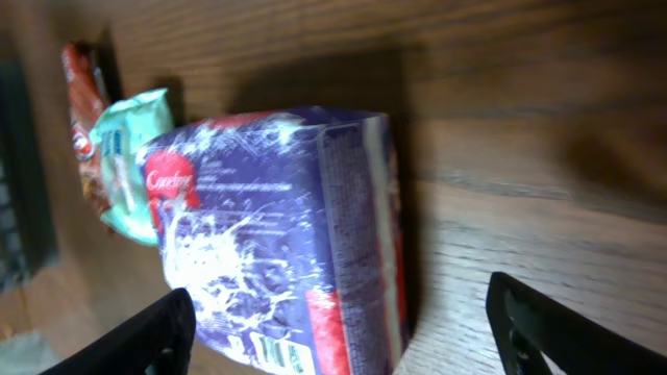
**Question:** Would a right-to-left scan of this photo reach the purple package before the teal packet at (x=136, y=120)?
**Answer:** Yes

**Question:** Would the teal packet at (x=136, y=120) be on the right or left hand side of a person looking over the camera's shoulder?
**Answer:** Left

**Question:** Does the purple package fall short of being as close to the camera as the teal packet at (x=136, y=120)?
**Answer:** No

